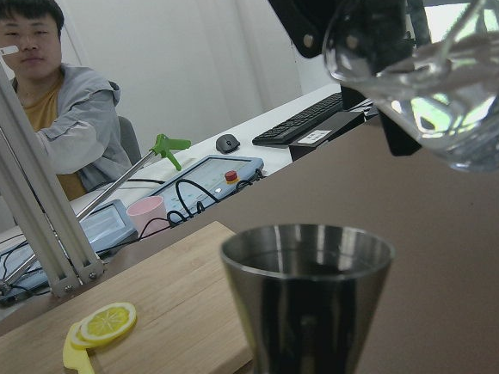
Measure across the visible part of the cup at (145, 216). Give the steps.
Physical size: about 6.9 cm
Opposite edges: (132, 222), (164, 208)
Size in pixels = sqrt((164 - 132)^2 + (222 - 208)^2) = 35 px
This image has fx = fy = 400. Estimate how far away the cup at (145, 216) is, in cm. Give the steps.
Depth = focal length * physical size / size in pixels = 400 * 6.9 / 35 = 78.9 cm
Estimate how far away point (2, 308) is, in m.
0.73
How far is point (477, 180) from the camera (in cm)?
54.6
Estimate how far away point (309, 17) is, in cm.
13.6
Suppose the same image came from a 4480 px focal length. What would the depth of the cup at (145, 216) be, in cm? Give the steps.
Depth = focal length * physical size / size in pixels = 4480 * 6.9 / 35 = 883.2 cm
